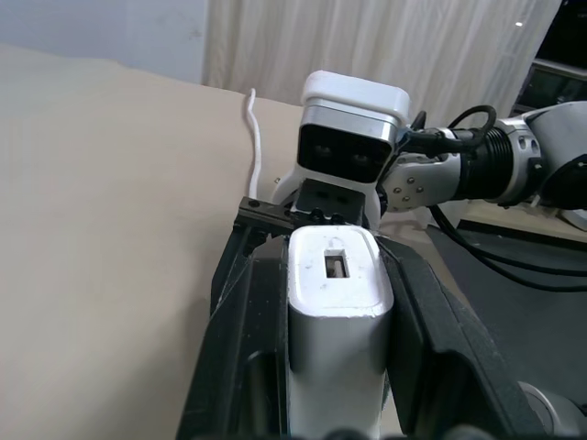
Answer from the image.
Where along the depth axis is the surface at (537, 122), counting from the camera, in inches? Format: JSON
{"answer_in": 10.7}
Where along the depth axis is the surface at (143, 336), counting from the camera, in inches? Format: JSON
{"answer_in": 6.7}
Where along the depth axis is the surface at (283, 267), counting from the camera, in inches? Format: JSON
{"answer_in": 3.1}
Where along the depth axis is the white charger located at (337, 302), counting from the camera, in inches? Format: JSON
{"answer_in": 2.8}
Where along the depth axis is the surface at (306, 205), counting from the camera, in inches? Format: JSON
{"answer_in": 7.2}
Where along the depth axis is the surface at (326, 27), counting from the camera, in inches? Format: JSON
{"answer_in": 54.4}
